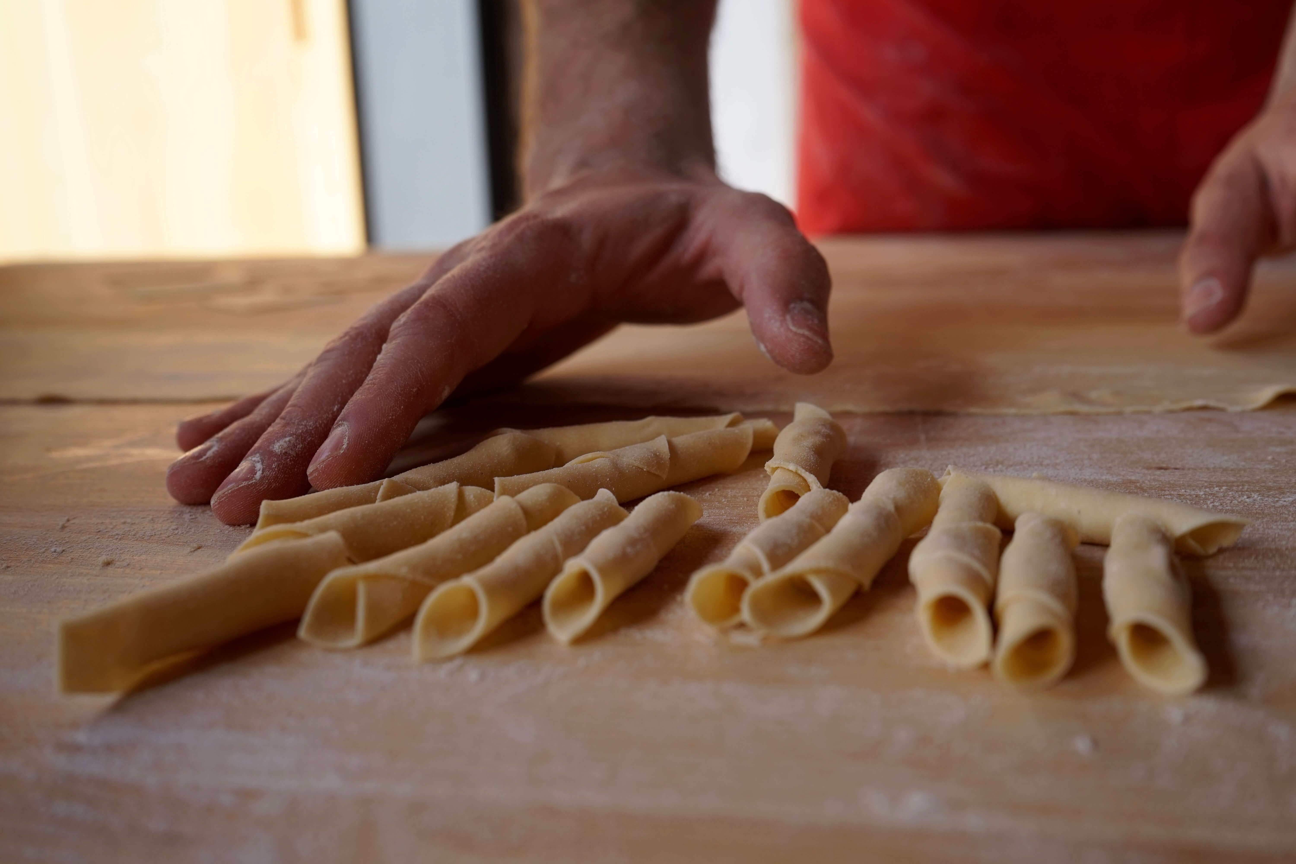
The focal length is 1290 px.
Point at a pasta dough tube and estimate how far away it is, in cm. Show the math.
Pixel: (1107, 512)
Endpoints: (941, 478), (1239, 532)
Span in pixels = √((1239 - 941)² + (532 - 478)²) = 303 px
Real span ≈ 7.5 cm
Depth = focal length · real span / span in pixels = 1290 · 7.5 / 303 = 31.9 cm
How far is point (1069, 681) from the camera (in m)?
0.271
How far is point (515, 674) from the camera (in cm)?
27.9
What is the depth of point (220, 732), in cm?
26.4
